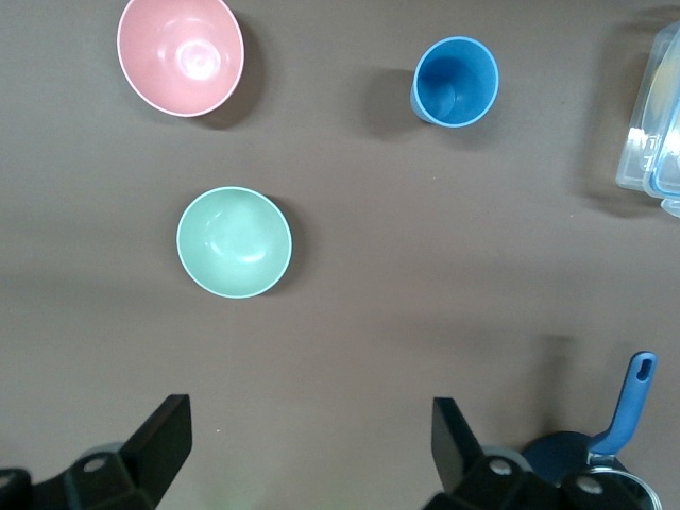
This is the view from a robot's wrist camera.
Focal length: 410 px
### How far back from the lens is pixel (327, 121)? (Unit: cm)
About 50.8 cm.

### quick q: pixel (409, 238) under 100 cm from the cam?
Yes.

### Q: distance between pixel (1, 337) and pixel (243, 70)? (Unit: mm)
About 497 mm.

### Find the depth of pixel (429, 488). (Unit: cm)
About 63.8 cm.

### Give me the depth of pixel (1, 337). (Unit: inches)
About 22.4 in.

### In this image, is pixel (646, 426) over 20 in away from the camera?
Yes.

